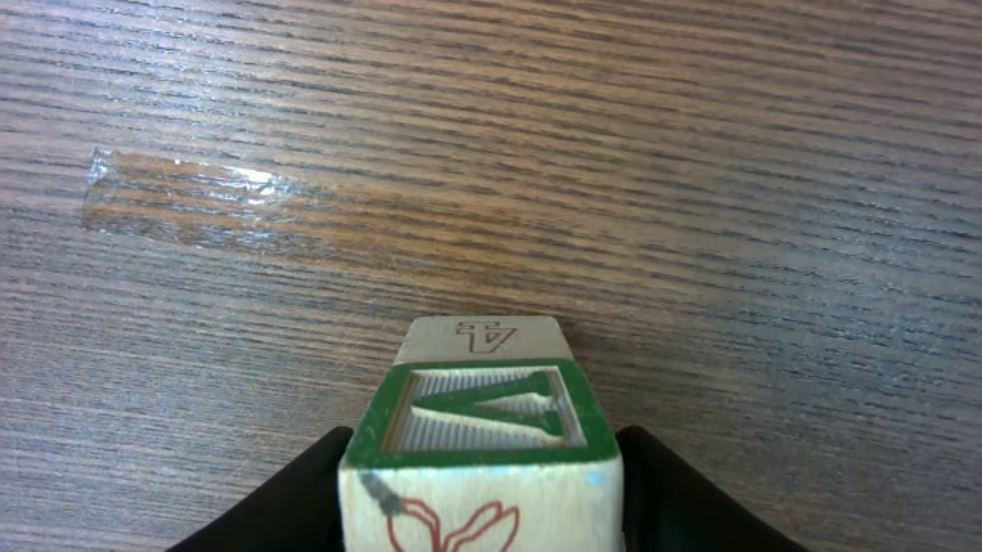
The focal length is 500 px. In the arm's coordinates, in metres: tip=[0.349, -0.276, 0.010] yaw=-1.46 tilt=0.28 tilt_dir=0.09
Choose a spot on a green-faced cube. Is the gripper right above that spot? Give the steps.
Green-faced cube: pixel (482, 469)
Spot straight below the gripper: (487, 408)
Error right in the image: about 0.000 m
Error up in the image: about 0.015 m (measured in the arm's xy plane; from this camera angle, the point appears below the landing spot)
Image right, in the arm's axes = (cos(yaw), sin(yaw)) = (cos(-1.46), sin(-1.46)) = (0.111, -0.994)
Image up, in the arm's axes = (-sin(yaw), cos(yaw)) = (0.994, 0.111)
Move = error right * image right + error up * image up = 0.000 * (0.111, -0.994) + 0.015 * (0.994, 0.111) = (0.015, 0.002) m
Target = tip + move = (0.349, -0.276) + (0.015, 0.002) = (0.364, -0.274) m
Distance to move = sqrt(0.015^2 + 0.002^2) = 0.015 m
Lined up (within 0.02 m)? 0.015 < 0.02, so yes
